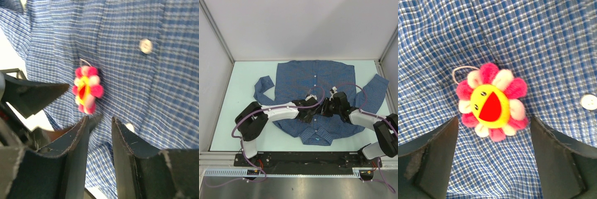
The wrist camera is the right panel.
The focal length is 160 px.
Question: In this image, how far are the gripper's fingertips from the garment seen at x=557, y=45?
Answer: 81mm

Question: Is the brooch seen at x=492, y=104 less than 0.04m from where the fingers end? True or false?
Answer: True

